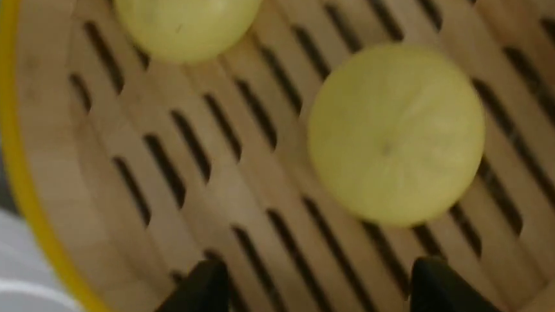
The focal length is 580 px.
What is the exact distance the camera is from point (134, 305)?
7.98 inches

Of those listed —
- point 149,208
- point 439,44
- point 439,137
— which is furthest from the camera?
point 149,208

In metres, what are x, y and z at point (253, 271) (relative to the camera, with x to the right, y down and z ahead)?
(-0.009, 0.042, 0.214)

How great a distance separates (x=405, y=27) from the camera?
8.04 inches

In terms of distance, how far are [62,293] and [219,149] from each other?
4.05 inches

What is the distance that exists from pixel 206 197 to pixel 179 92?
0.041m

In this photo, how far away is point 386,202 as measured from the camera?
7.05 inches

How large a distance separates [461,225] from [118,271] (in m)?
0.124

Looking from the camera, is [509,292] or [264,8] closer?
[509,292]

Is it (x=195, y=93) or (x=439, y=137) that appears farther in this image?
(x=195, y=93)

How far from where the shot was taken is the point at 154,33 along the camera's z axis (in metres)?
0.201

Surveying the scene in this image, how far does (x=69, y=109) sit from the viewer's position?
0.234 metres

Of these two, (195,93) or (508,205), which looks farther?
(195,93)

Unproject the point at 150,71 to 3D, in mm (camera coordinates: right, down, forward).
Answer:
(-48, -32, 225)

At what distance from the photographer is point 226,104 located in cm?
21.7

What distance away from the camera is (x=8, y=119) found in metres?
0.208

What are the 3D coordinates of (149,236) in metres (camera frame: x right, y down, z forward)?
(-0.049, 0.031, 0.224)

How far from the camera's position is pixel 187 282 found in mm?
106

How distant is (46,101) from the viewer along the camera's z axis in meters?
0.223

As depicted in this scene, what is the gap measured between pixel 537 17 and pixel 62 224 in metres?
0.178

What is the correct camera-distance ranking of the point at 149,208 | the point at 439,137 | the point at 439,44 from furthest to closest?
the point at 149,208, the point at 439,44, the point at 439,137

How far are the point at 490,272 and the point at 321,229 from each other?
0.191 ft

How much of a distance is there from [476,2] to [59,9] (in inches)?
6.04
